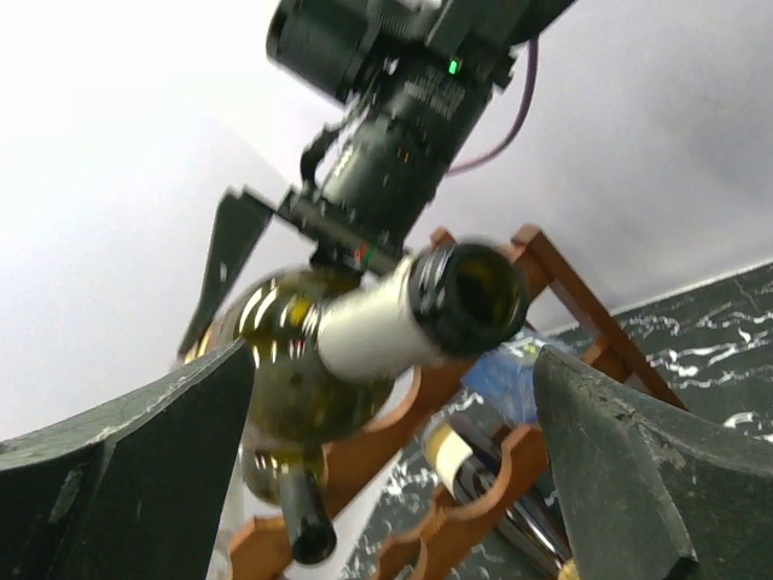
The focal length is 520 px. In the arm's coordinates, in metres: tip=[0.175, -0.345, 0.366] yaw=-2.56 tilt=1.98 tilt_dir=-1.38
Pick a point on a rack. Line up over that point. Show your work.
Rack: pixel (434, 546)
Spot straight below the gripper: (389, 357)
Offset right in the picture ≈ -0.141 m (measured in the arm's xy plane; from this camera angle, the point appears right of the landing spot)
Offset up in the picture ≈ 0.182 m (measured in the arm's xy plane; from this camera angle, the point appears below the landing spot)
Picture right, in the arm's axes = (cos(yaw), sin(yaw)) = (cos(-2.56), sin(-2.56)) = (-0.836, -0.549)
Picture up, in the arm's axes = (-sin(yaw), cos(yaw)) = (0.549, -0.836)
Move = offset right × picture right + offset up × picture up = -0.141 × (-0.836, -0.549) + 0.182 × (0.549, -0.836) = (0.218, -0.075) m
Target = tip + move = (0.175, -0.345) + (0.218, -0.075) = (0.393, -0.420) m
Distance to move = √(0.218² + (-0.075)²) = 0.231 m
Lined up already (within 0.02 m)? 0.231 ≥ 0.02, so no
